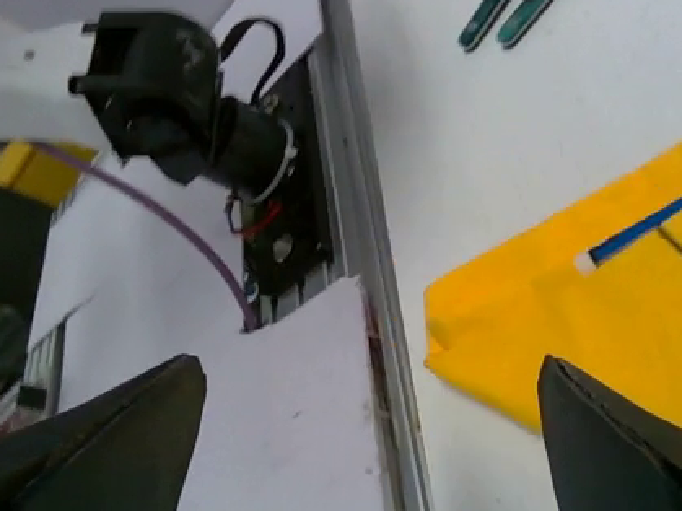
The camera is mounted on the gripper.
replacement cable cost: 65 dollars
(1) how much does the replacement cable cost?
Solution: it costs 65 dollars.
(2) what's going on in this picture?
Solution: a gripper's dark fingers are over a white table with a yellow cloth-like item on it, next to a metal rail and part of a robot arm.
(3) Could you estimate how far the spot at (441, 407) is from the camera?
Solution: approx. 303 mm
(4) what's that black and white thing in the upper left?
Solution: it looks like part of another robot arm.
(5) What is the distance between the rail at pixel (389, 391) and the spot at (124, 445), measured point to point?
Solution: approx. 239 mm
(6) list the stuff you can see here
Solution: yellow cloth-like item, blue stick with a white end, green handles, metal rail, robot arm part, purple cable, gripper fingers
